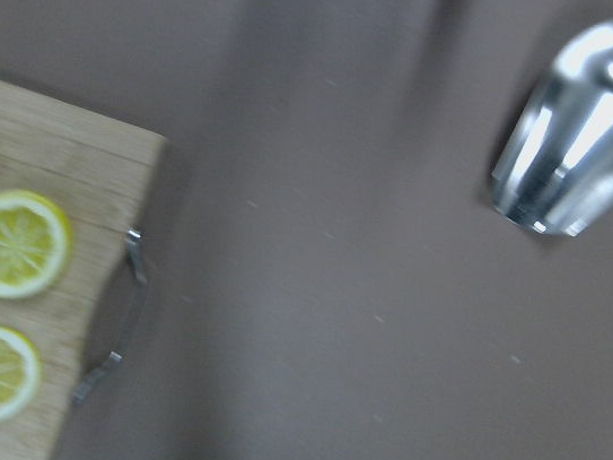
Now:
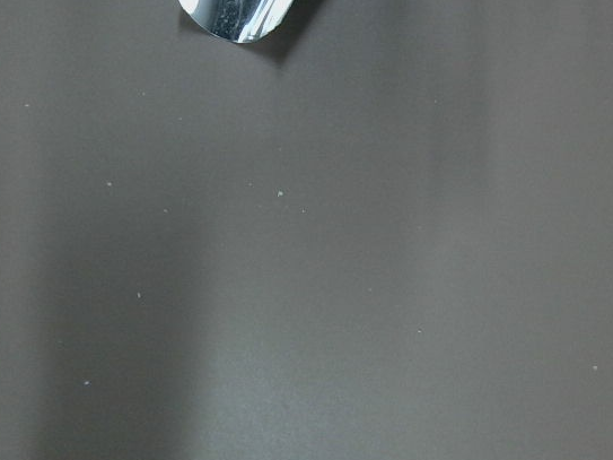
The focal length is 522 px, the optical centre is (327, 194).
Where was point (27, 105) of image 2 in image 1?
[331, 237]
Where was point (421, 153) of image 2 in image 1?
out of view
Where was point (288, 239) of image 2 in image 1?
[516, 401]
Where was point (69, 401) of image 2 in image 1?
out of view
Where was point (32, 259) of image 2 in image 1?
[302, 371]
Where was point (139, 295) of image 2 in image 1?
[383, 422]
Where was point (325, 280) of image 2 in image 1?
[536, 443]
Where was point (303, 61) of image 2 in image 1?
[566, 253]
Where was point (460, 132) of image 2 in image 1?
out of view
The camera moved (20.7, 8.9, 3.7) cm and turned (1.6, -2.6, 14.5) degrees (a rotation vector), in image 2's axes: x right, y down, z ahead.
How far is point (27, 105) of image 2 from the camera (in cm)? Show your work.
Same point in image 1: (331, 237)
Lens distortion: small
Corrected for the turn = (331, 237) rotated by (-1.6, 2.6, -14.5) degrees = (367, 246)
Disparity in x = 367 - 27 = 340 px
Pixels from centre = 367 - 327 = 40 px
Depth = (focal length * move right - pixels from centre * move ahead) / disparity = (522 * 20.7 - 40 * 3.7) / 340 = (10805.4 - 148) / 340 = 10657.4 / 340 = 31.3 cm
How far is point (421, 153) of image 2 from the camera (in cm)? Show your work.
Same point in image 1: out of view, so can't triangulate
Depth by eye: about 32.7 cm
